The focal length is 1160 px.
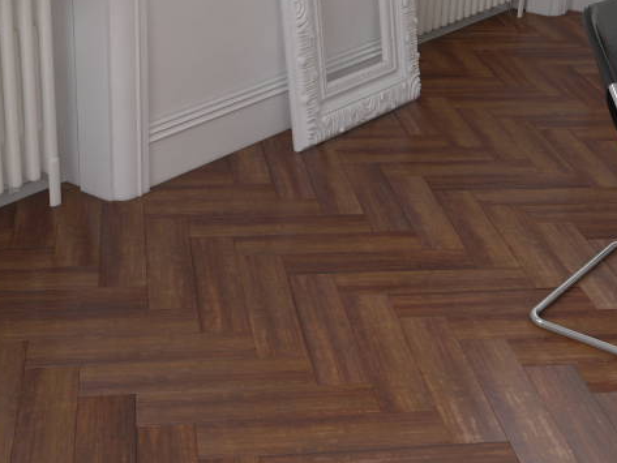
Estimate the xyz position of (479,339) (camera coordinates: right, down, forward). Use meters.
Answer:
(0.45, 0.29, 3.08)

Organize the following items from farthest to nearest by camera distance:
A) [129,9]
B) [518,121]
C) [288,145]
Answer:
[518,121] > [288,145] > [129,9]

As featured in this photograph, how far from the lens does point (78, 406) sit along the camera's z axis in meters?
2.73

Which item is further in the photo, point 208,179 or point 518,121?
point 518,121

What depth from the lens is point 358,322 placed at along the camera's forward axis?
3.13 m

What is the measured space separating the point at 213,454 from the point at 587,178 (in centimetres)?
207

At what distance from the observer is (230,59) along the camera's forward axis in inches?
159

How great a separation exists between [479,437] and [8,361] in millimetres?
1165

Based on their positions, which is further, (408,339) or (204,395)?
(408,339)

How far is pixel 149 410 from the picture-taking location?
2.73 metres

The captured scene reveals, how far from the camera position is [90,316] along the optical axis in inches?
122

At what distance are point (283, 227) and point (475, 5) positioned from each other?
249 centimetres

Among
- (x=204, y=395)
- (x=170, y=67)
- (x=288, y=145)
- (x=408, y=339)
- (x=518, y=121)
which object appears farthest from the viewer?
(x=518, y=121)

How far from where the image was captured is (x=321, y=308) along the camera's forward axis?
3.20 meters

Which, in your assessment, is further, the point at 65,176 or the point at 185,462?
the point at 65,176

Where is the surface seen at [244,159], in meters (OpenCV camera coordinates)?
(-0.23, -0.26, 4.15)

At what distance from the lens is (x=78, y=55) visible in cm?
364

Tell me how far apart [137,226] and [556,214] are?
137 centimetres

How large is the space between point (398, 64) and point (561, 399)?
2164 mm

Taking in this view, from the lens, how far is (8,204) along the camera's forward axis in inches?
147

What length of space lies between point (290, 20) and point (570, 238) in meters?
1.25

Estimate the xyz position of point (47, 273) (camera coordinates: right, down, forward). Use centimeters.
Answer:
(-74, 12, 332)

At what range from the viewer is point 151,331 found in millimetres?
3047
